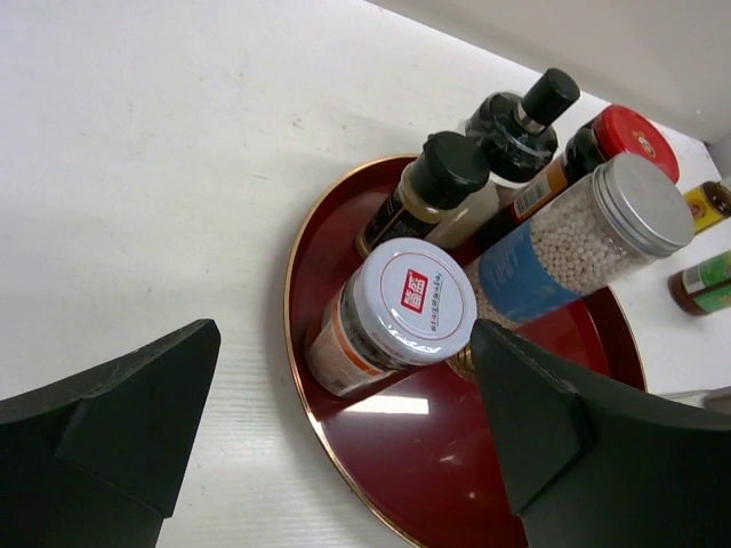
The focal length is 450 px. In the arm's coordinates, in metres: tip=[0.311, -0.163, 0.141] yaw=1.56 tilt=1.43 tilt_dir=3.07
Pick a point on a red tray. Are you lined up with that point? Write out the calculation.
Red tray: at (409, 445)
Where the gripper would land, going straight down: (252, 415)
Error right in the image ≈ 0.098 m
Error up in the image ≈ -0.010 m
Image right, in the arm's axes = (cos(yaw), sin(yaw)) = (cos(1.56), sin(1.56)) = (0.011, 1.000)
Image up, in the arm's axes = (-sin(yaw), cos(yaw)) = (-1.000, 0.011)
Move = error right × image right + error up × image up = 0.098 × (0.011, 1.000) + (-0.010) × (-1.000, 0.011) = (0.011, 0.098) m
Goal = tip + move = (0.311, -0.163) + (0.011, 0.098) = (0.322, -0.065) m
Distance to move = √(0.011² + 0.098²) = 0.099 m
Lined up (within 0.02 m)? 0.099 ≥ 0.02, so no
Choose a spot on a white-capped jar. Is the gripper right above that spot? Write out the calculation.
White-capped jar: at (402, 314)
Where the gripper would land, going straight down: (252, 415)
Error right in the image ≈ 0.040 m
Error up in the image ≈ 0.025 m
Image right, in the arm's axes = (cos(yaw), sin(yaw)) = (cos(1.56), sin(1.56)) = (0.011, 1.000)
Image up, in the arm's axes = (-sin(yaw), cos(yaw)) = (-1.000, 0.011)
Move = error right × image right + error up × image up = 0.040 × (0.011, 1.000) + 0.025 × (-1.000, 0.011) = (-0.025, 0.040) m
Goal = tip + move = (0.311, -0.163) + (-0.025, 0.040) = (0.286, -0.123) m
Distance to move = √((-0.025)² + 0.040²) = 0.047 m
Lined up (within 0.02 m)? 0.047 ≥ 0.02, so no
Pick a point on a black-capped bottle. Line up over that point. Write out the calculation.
Black-capped bottle: at (450, 170)
Where the gripper would land, going straight down: (252, 415)
Error right in the image ≈ 0.066 m
Error up in the image ≈ 0.110 m
Image right, in the arm's axes = (cos(yaw), sin(yaw)) = (cos(1.56), sin(1.56)) = (0.011, 1.000)
Image up, in the arm's axes = (-sin(yaw), cos(yaw)) = (-1.000, 0.011)
Move = error right × image right + error up × image up = 0.066 × (0.011, 1.000) + 0.110 × (-1.000, 0.011) = (-0.109, 0.067) m
Goal = tip + move = (0.311, -0.163) + (-0.109, 0.067) = (0.202, -0.096) m
Distance to move = √((-0.109)² + 0.067²) = 0.128 m
Lined up before the move (within 0.02 m)? 0.128 ≥ 0.02, so no
